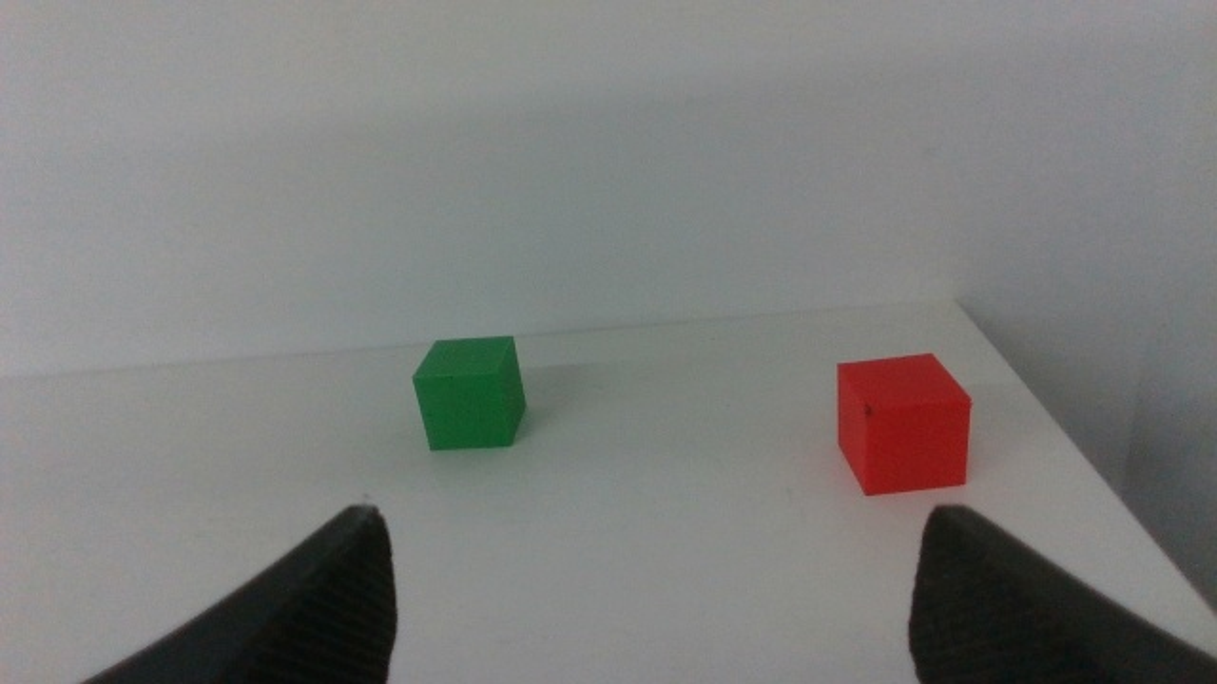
### Suppose the red cube seen at (902, 399) stays put and the green cube seen at (466, 377) is blown toward it. Would the green cube seen at (466, 377) drift to the right in the photo?
yes

### Suppose an object were set at the exact midpoint of the green cube seen at (466, 377) and the red cube seen at (902, 399). Would it show up right of the green cube seen at (466, 377) in the image?
yes

